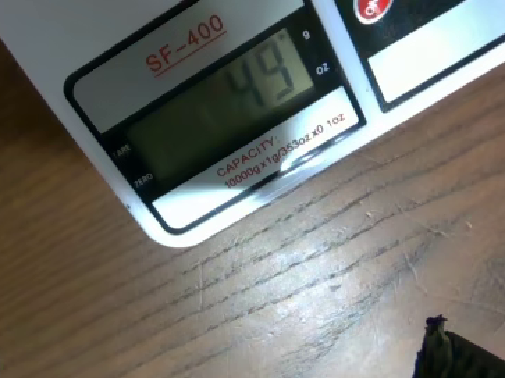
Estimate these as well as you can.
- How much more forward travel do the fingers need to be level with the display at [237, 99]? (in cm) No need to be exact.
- Something like 6 centimetres.
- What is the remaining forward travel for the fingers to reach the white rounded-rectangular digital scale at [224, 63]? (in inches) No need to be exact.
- I'd say 2 inches.
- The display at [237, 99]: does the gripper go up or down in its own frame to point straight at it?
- Move up.
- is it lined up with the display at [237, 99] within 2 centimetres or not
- No.
